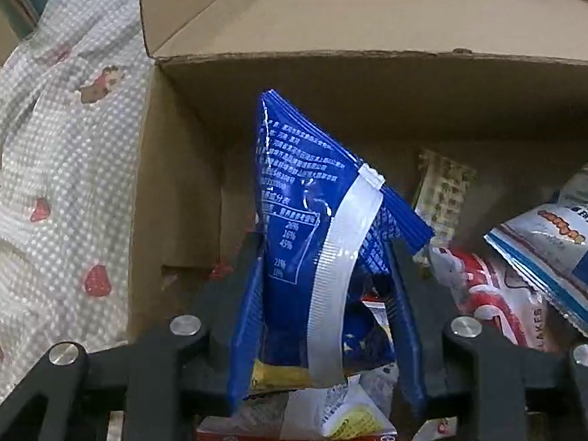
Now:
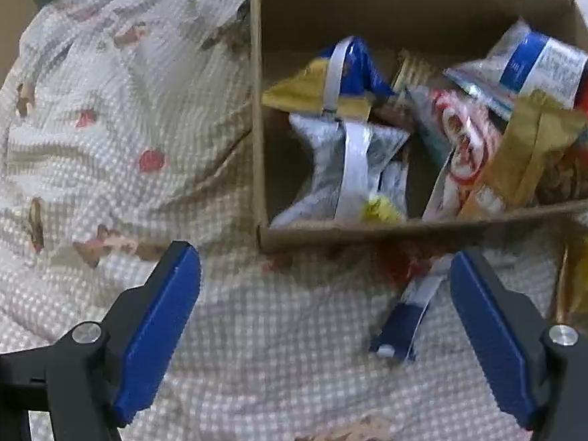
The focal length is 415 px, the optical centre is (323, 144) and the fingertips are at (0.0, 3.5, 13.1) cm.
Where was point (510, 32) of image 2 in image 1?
out of view
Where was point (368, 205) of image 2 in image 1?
[325, 435]
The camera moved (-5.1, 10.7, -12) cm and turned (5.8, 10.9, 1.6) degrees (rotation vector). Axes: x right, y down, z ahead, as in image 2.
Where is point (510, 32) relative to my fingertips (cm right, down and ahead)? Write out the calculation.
Same point in image 1: out of view, so can't triangulate
Depth by eye ≈ 30.6 cm
Right of the camera ≈ 15.3 cm
Down from the camera ≈ -9.1 cm
Offset = (right, down, depth) - fingertips = (15.3, -9.1, 30.6) - (0.0, 3.5, 13.1) = (15.3, -12.6, 17.5) cm
Between the fingers? no
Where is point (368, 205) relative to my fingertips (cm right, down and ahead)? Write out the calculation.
Same point in image 1: (325, 435)
Lens distortion: too large to triangulate
Depth by eye ≈ 25.6 cm
Right of the camera = (x - centre x) × depth / focal length = (368 - 323) × 25.6 / 415 = 2.8 cm
Down from the camera = (y - centre y) × depth / focal length = (205 - 144) × 25.6 / 415 = 3.8 cm
Offset = (right, down, depth) - fingertips = (2.8, 3.8, 25.6) - (0.0, 3.5, 13.1) = (2.8, 0.3, 12.5) cm
Between the fingers? no
